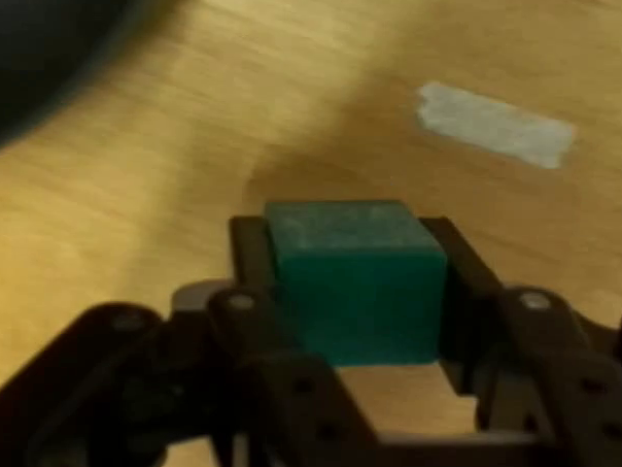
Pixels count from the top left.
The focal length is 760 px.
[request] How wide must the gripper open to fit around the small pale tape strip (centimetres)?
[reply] 1.3
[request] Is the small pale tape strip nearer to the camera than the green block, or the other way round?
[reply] green block
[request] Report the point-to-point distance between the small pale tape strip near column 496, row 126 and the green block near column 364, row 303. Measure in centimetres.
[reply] 8.3
